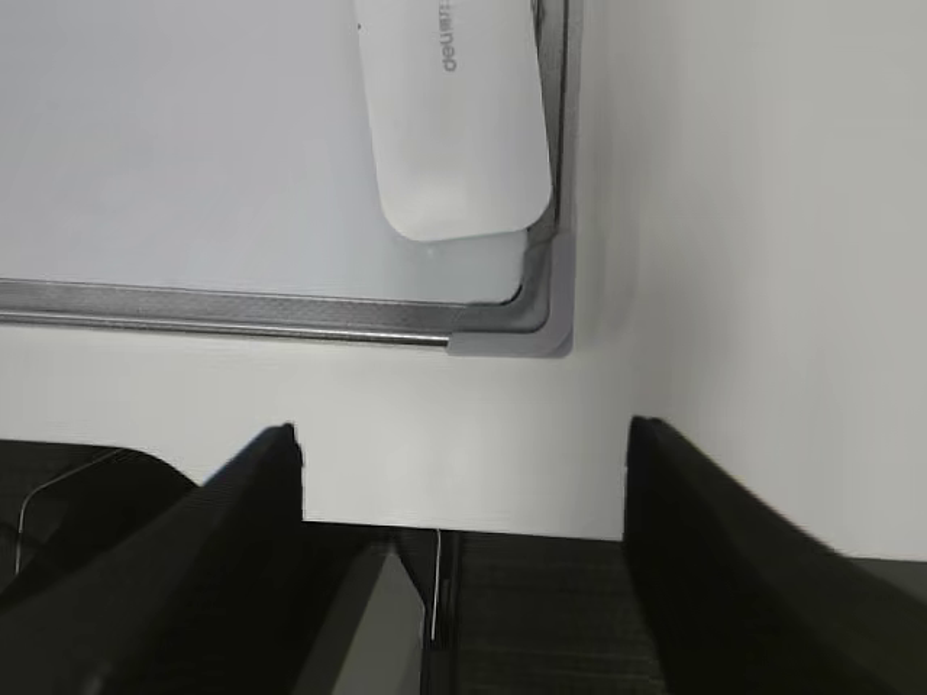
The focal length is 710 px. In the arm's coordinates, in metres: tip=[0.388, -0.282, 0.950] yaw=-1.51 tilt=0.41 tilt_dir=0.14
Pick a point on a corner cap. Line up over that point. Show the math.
Corner cap: pixel (545, 312)
Where the gripper would land: (466, 377)
Error right in the picture: about 0.031 m
Error up in the picture: about 0.026 m
Picture right, in the arm's axes = (cos(yaw), sin(yaw)) = (cos(-1.51), sin(-1.51)) = (0.061, -0.998)
Picture up, in the arm's axes = (-sin(yaw), cos(yaw)) = (0.998, 0.061)
Move = error right * picture right + error up * picture up = 0.031 * (0.061, -0.998) + 0.026 * (0.998, 0.061) = (0.028, -0.029) m
Goal = tip + move = (0.388, -0.282) + (0.028, -0.029) = (0.416, -0.311) m
Distance to move = sqrt(0.028^2 + (-0.029)^2) = 0.040 m
Lined up to begin with (within 0.02 m)? 0.040 >= 0.02, so no
